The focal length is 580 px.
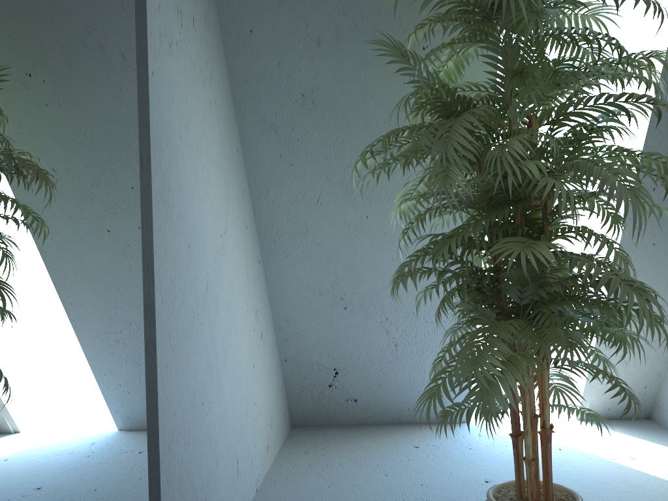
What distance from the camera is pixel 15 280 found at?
0.96m

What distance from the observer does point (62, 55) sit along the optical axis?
1145 mm

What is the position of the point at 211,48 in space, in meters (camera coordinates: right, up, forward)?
(-0.46, 0.76, 2.18)

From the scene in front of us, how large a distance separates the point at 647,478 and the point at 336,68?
2.26m

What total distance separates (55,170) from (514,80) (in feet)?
4.22

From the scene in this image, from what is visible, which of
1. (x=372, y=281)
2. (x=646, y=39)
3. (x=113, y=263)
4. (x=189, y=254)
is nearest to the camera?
(x=113, y=263)

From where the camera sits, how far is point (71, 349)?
3.70 feet

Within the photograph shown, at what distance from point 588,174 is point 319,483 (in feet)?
6.30

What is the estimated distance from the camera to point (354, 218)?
9.24ft

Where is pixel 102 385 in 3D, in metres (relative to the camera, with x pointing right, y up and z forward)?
(-0.50, -0.29, 1.25)

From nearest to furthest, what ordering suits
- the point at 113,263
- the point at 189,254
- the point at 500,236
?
the point at 113,263 < the point at 500,236 < the point at 189,254

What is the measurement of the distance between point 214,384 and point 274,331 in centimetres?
121

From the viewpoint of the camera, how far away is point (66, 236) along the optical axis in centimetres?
113

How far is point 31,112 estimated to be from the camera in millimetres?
1030

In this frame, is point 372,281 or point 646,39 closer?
point 646,39

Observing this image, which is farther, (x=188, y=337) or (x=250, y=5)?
(x=250, y=5)

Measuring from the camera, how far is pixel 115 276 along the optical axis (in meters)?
1.33

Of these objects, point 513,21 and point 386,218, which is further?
point 386,218

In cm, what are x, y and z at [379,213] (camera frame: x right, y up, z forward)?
(22, 18, 279)

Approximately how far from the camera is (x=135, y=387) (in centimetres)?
142

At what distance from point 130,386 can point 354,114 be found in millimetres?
1562

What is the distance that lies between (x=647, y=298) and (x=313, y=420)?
2654 millimetres

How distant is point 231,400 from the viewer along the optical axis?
2248 mm
